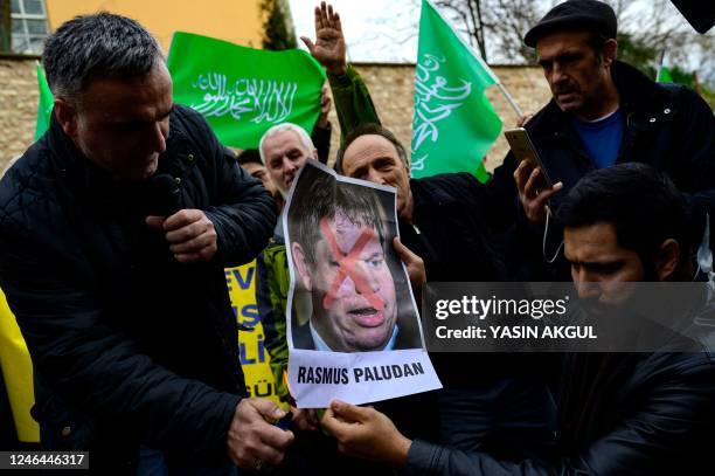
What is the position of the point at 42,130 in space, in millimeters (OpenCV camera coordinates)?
(-2112, -721, 4727)

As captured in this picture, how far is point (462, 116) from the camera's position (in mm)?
3975

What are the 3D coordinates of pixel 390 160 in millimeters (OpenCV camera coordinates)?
(106, -245, 2238)

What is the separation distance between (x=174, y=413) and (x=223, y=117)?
11.6ft

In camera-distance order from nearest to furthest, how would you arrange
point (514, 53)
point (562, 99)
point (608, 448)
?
point (608, 448) → point (562, 99) → point (514, 53)

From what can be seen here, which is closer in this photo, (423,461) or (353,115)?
(423,461)

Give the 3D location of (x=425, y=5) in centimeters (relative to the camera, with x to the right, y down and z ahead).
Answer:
(40, -138, 417)

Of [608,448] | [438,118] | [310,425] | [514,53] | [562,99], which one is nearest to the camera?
[608,448]

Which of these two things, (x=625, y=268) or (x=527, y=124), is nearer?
(x=625, y=268)

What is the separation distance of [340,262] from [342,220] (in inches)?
4.0

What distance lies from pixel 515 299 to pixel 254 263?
1.55 meters

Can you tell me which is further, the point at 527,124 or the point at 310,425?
the point at 527,124

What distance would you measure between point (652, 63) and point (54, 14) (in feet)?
48.2

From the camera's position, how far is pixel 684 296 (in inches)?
62.2

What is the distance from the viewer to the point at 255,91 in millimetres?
4867

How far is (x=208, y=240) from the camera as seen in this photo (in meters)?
1.51

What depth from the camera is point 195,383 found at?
1.49m

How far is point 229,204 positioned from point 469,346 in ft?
2.70

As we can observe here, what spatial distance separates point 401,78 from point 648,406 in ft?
39.0

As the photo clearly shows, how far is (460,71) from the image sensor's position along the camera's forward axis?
13.2 ft

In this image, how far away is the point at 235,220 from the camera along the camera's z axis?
1.70 metres

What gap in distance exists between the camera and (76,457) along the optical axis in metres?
1.59

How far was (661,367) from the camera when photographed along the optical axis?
1452mm
